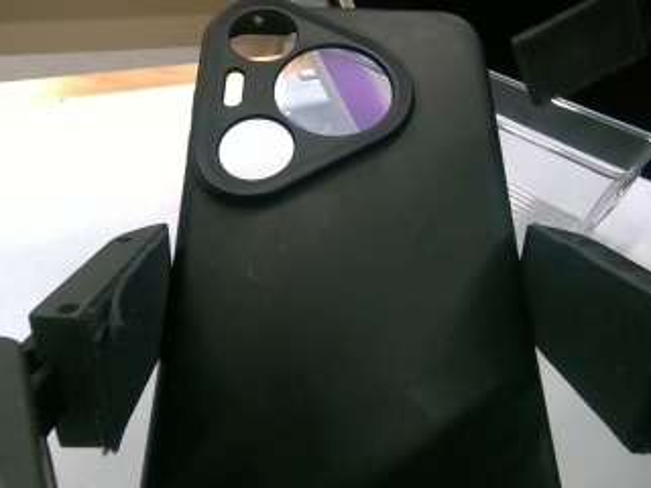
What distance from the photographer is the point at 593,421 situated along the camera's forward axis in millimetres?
199

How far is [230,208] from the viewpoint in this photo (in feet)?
0.295

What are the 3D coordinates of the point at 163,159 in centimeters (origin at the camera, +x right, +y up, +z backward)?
(-11.1, 5.8, -29.5)

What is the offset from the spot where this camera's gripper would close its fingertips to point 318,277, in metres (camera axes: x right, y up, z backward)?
(-0.005, -0.004, 0.026)

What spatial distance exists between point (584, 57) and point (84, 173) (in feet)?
0.860

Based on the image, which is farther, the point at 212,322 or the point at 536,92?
the point at 536,92

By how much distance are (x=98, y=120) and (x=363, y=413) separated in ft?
1.064

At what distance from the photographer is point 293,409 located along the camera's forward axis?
0.252ft

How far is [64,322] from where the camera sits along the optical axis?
0.190ft

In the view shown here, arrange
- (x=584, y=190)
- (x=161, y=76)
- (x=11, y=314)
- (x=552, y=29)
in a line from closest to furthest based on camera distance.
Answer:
(x=552, y=29) < (x=11, y=314) < (x=584, y=190) < (x=161, y=76)

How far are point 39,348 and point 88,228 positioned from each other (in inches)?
7.55

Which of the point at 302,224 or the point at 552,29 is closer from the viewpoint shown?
the point at 302,224

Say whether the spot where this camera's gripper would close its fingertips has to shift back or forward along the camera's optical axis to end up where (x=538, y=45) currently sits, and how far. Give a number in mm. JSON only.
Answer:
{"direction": "forward", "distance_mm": 33}

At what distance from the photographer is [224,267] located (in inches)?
3.37

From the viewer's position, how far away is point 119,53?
139.6cm

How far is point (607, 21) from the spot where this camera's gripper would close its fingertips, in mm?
116

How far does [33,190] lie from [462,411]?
0.855ft

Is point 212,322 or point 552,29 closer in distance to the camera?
point 212,322

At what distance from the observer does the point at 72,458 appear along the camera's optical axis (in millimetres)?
142

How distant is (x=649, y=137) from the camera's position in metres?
0.291

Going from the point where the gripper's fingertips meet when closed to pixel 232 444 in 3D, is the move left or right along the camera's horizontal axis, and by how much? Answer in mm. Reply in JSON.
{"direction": "left", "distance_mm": 19}

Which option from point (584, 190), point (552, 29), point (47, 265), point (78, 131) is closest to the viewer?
point (552, 29)

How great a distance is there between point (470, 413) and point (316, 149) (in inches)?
2.35

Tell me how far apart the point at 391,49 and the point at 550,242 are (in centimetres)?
6.0

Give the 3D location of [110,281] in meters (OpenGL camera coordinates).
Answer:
(-0.034, -0.006, -0.067)

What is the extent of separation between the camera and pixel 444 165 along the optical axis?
0.097 metres

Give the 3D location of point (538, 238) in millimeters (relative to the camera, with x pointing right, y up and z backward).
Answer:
(40, 1, -86)
